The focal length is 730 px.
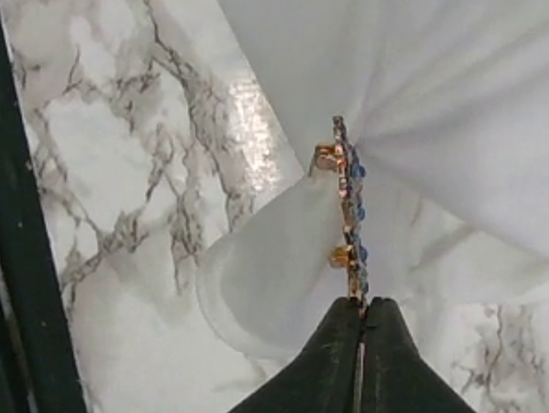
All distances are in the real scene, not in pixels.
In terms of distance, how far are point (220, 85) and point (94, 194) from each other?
75mm

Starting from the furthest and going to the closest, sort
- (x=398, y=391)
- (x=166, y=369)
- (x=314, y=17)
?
1. (x=166, y=369)
2. (x=314, y=17)
3. (x=398, y=391)

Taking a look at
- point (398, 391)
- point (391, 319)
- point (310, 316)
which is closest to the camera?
point (398, 391)

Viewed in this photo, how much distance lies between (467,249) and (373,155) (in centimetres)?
5.6

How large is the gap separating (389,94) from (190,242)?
108mm

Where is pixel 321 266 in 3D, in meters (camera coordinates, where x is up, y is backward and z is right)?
(-0.026, -0.312, 0.021)

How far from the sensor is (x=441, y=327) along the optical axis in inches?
12.22

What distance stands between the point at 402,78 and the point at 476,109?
0.031m

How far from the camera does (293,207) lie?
307mm

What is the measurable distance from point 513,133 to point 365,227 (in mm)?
73

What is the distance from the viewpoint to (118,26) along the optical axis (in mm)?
299

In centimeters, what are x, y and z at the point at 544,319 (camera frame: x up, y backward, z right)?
(-4.9, -29.9, 11.7)

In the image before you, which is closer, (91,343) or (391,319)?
(391,319)

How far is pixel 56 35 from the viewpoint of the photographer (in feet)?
1.004

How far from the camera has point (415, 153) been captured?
281mm

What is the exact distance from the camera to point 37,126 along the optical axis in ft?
1.051

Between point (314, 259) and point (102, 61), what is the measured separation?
0.117m

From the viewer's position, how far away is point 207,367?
342 millimetres

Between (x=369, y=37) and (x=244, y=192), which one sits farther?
(x=244, y=192)

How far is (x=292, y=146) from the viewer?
29.9 cm

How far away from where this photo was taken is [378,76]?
0.921 ft

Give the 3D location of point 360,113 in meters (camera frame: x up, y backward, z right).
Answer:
(0.037, -0.287, 0.034)

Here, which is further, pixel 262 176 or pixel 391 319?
pixel 262 176
